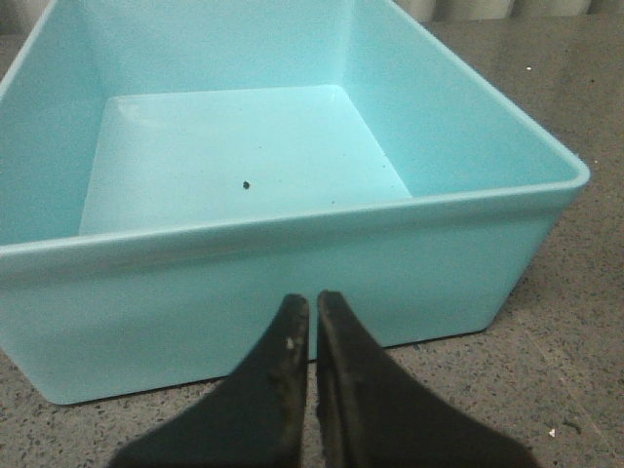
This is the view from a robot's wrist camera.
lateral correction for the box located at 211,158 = Left
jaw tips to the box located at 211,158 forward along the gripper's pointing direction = 0.251m
